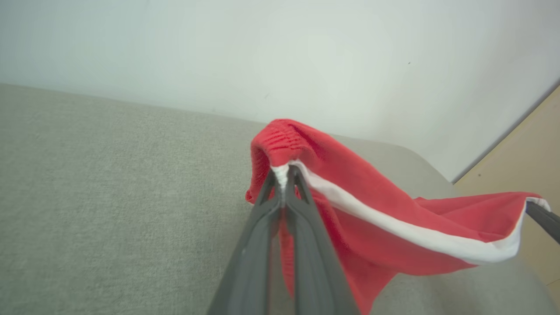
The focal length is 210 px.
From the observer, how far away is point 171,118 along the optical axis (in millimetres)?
332

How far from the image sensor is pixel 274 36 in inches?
18.34

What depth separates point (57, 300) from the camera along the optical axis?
13.2 centimetres

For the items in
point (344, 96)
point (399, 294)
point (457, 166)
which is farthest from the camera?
point (457, 166)

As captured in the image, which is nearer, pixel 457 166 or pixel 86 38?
pixel 86 38

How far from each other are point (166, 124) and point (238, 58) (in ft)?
0.843

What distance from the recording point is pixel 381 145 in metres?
0.582

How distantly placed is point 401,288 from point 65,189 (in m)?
0.366

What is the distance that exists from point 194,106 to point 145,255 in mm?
424

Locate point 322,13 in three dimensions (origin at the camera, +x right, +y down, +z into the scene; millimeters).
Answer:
(93, -342, 460)

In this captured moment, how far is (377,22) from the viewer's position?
1.642 ft

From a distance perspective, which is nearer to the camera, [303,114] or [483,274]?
[483,274]

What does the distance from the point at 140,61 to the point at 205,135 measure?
269 mm

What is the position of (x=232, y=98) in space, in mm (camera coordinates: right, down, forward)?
(-120, -175, 534)

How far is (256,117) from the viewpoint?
58.3 cm

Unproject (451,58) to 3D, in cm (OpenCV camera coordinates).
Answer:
(51.8, -33.0, 61.8)

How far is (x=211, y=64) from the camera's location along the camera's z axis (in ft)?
1.544

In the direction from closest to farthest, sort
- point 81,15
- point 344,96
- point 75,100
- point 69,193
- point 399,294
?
point 69,193 → point 399,294 → point 75,100 → point 81,15 → point 344,96

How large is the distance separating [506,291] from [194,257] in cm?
48.0

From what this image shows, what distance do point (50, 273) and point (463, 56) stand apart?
0.968 m

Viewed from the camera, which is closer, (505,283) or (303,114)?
(505,283)

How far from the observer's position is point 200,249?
19.1 centimetres

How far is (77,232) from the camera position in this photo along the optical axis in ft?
0.539
